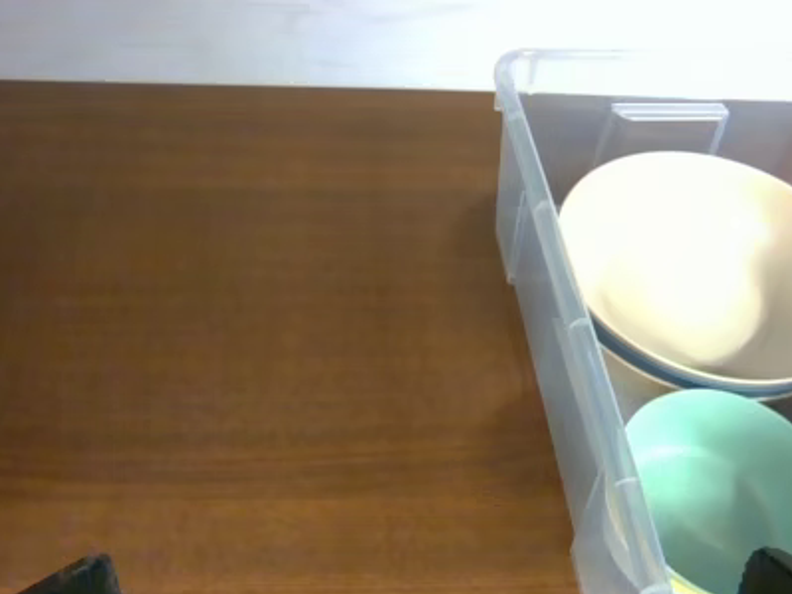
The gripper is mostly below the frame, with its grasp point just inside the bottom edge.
<question>To grab the green bowl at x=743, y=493, do I steer left or right?</question>
<answer>right</answer>
<question>how far is the green bowl in front of gripper along the direction its pointing</question>
<answer>229 mm</answer>
